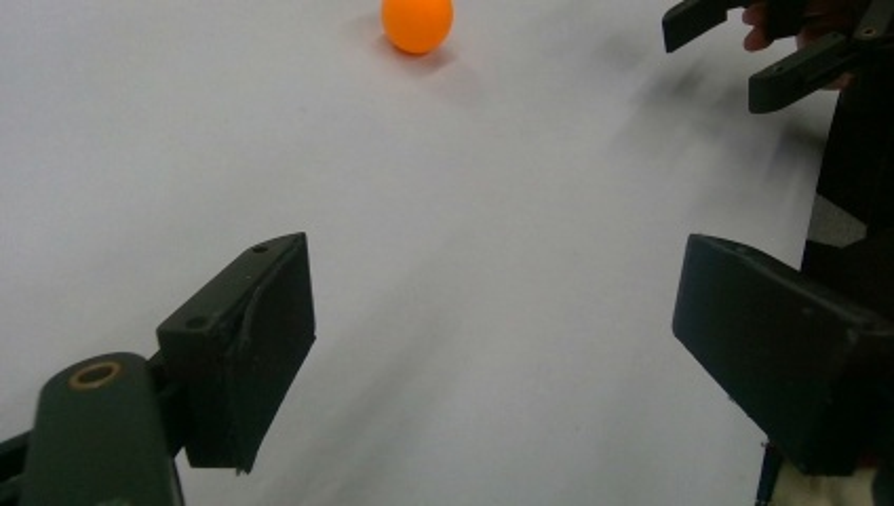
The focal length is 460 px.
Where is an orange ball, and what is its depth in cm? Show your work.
Pixel: (420, 32)
Opposite edges: (384, 27), (450, 27)
Apparent size = 450 − 384 = 66 px
Actual size ≈ 3.6 cm
Distance from the camera = focal length × actual size / apparent size = 460 × 3.6 / 66 = 25.1 cm
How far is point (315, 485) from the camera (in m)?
0.139
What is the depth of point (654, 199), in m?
0.249
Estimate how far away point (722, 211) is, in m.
0.258
